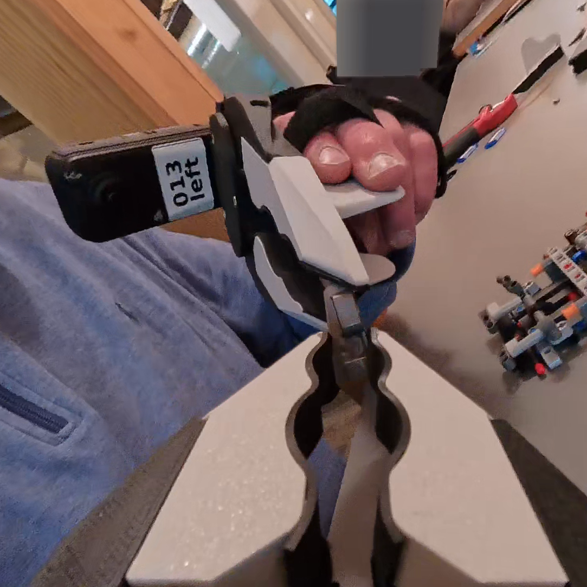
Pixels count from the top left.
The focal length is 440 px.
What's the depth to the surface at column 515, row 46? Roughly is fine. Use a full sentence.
Looking through the camera, the surface at column 515, row 46 is about 109 cm away.
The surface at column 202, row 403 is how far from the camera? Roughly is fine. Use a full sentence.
The surface at column 202, row 403 appears at a camera distance of 34 cm.
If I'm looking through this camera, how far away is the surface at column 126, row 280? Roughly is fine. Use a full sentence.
The depth at the surface at column 126, row 280 is 38 cm.
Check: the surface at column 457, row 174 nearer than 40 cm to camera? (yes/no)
no
